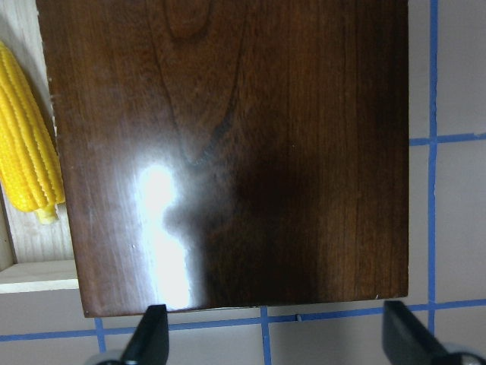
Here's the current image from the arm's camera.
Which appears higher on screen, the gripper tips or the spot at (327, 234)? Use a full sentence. The spot at (327, 234) is higher in the camera image.
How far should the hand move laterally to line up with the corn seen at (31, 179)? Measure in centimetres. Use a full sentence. The horizontal offset in the image from the tool tip to the corn seen at (31, 179) is 21 centimetres to the left.
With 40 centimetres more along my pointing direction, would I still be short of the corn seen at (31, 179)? No
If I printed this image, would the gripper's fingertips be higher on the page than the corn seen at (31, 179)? No.
